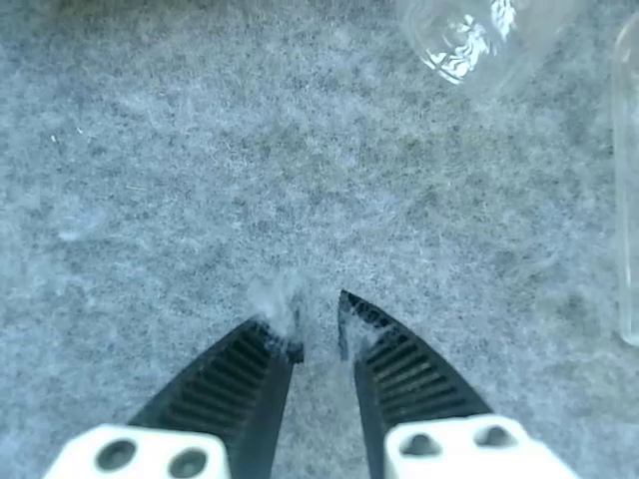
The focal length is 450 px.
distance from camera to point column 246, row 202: 0.136 m.
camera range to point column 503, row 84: 0.135 m.
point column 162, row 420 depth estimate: 0.085 m.
